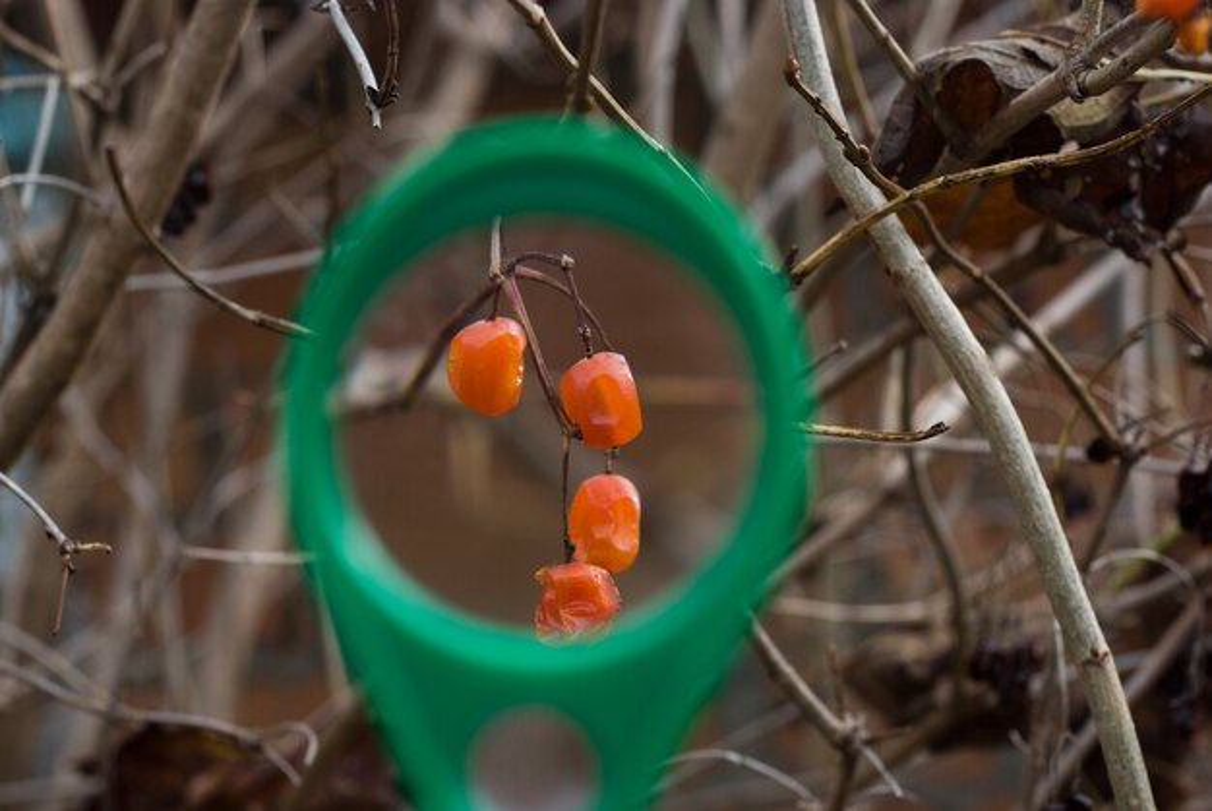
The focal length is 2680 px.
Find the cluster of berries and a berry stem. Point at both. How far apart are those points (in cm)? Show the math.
Cluster of berries: at (599, 494), depth ≈ 28.3 cm
Berry stem: at (537, 353), depth ≈ 30.1 cm
Gap across the image ≈ 1.7 cm
Depth gap = 30.1 - 28.3 = 1.8 cm
Total distance = √(gap across the image² + depth gap²) = √(1.7² + 1.8²) = 2.5 cm
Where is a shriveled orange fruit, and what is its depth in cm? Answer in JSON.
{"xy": [488, 364], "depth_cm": 27.7}
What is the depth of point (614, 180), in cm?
22.7
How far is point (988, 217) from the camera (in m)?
0.374
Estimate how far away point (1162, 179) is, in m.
0.357
